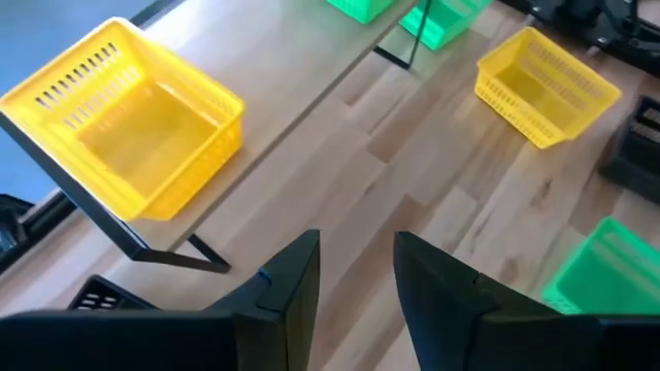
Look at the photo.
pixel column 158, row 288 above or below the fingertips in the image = below
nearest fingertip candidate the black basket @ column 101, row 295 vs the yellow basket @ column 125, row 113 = the yellow basket
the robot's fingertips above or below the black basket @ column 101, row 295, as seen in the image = above
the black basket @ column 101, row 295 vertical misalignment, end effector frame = 0.175 m down
